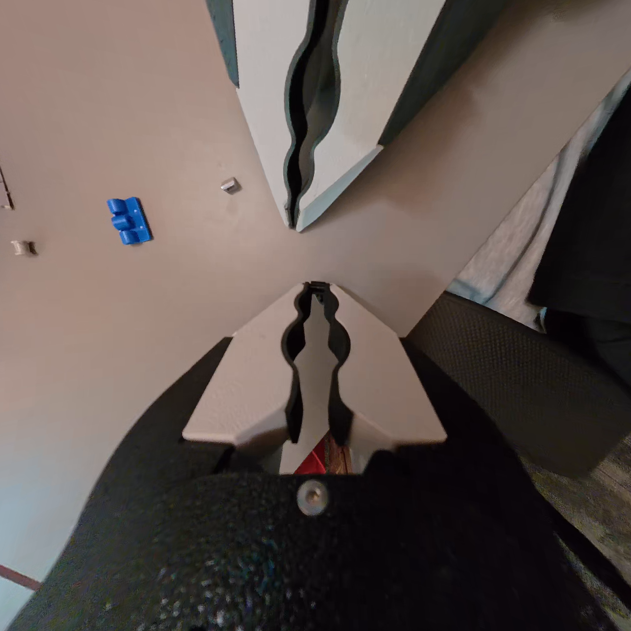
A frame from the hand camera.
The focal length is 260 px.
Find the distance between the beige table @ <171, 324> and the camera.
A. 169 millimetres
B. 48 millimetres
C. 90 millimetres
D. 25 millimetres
A
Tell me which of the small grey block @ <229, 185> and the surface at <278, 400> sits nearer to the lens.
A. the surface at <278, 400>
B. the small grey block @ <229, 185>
A
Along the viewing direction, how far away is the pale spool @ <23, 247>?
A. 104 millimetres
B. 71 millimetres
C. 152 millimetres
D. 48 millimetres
C
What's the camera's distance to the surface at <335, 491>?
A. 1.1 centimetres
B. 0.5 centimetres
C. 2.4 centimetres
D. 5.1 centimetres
D
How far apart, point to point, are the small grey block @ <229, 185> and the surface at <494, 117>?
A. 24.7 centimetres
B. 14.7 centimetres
B
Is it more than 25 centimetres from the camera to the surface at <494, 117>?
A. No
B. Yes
A
